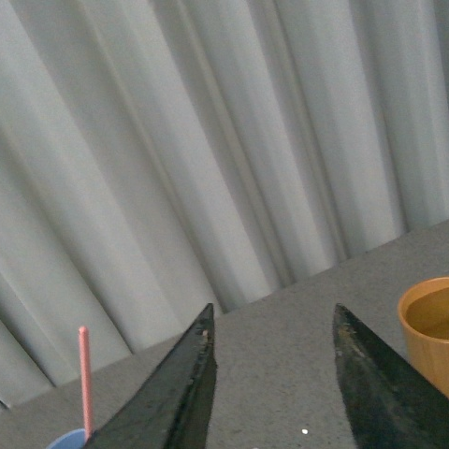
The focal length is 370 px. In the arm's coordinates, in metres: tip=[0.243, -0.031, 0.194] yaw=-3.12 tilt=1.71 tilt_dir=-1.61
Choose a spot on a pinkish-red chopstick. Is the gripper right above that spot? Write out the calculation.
Pinkish-red chopstick: at (83, 332)
Where the gripper would land: below the image
Error right in the image: about -0.196 m
Error up in the image: about 0.202 m
Image right, in the arm's axes = (cos(yaw), sin(yaw)) = (cos(-3.12), sin(-3.12)) = (-1.000, -0.022)
Image up, in the arm's axes = (-sin(yaw), cos(yaw)) = (0.022, -1.000)
Move = error right * image right + error up * image up = -0.196 * (-1.000, -0.022) + 0.202 * (0.022, -1.000) = (0.200, -0.198) m
New position = tip + move = (0.243, -0.031) + (0.200, -0.198) = (0.443, -0.229) m
Distance to move = sqrt(0.200^2 + (-0.198)^2) = 0.281 m
Lined up (within 0.02 m)? 0.281 >= 0.02, so no
